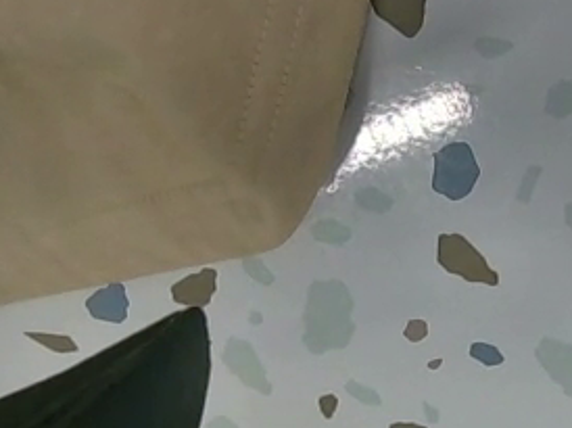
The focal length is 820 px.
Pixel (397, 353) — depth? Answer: 9.2 in.
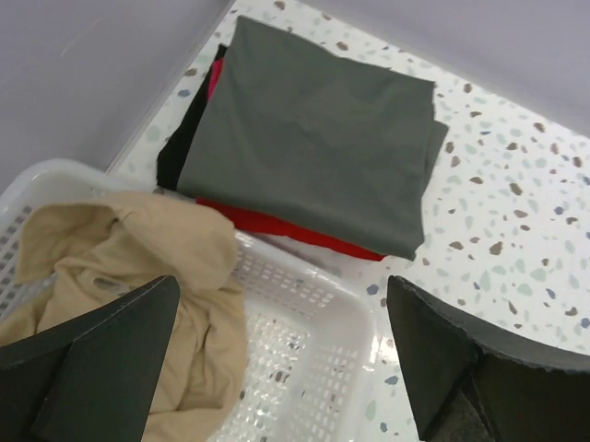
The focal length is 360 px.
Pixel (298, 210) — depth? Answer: 13.0 in.
